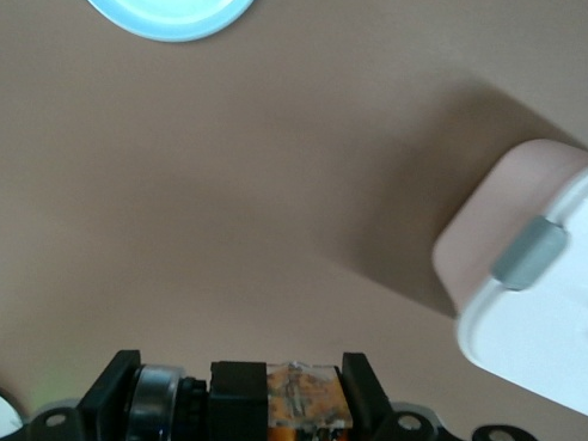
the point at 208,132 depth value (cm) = 47.2
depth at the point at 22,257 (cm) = 51.1
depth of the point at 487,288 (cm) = 41.8
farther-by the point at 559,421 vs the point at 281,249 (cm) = 20.2
